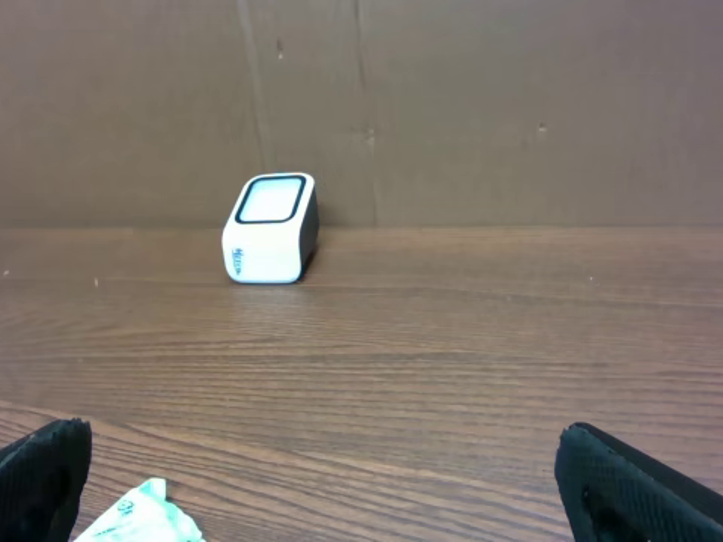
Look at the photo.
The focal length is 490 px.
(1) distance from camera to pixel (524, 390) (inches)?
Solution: 14.1
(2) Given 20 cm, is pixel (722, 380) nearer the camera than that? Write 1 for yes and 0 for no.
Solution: 0
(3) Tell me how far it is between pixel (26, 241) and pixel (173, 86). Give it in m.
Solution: 0.373
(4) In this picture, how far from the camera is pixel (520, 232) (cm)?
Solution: 59.3
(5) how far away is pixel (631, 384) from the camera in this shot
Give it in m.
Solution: 0.355
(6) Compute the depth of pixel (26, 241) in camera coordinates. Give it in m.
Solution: 0.750
